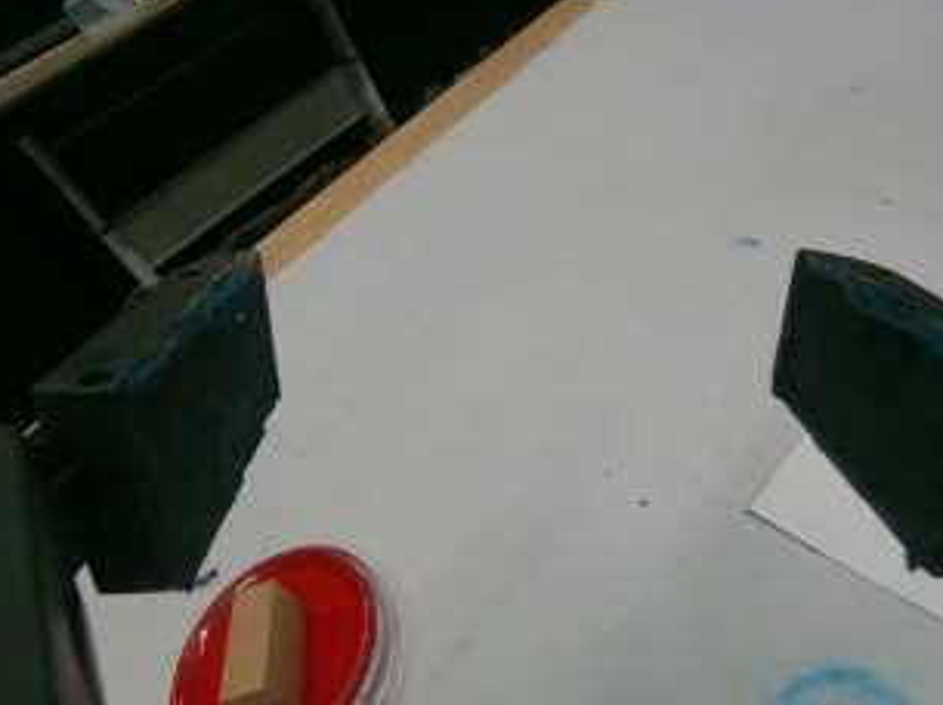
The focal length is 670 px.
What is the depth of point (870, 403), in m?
0.085
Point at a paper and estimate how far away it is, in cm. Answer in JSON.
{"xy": [808, 502], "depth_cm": 21.1}
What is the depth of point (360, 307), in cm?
37.8
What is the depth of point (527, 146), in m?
0.441
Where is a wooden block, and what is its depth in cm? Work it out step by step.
Position in the image: (267, 632)
Opposite edges: (227, 643), (304, 643)
Apparent size = 304 - 227 = 77 px
True size ~ 2.4 cm
Distance = focal length * true size / apparent size = 670 * 2.4 / 77 = 20.9 cm
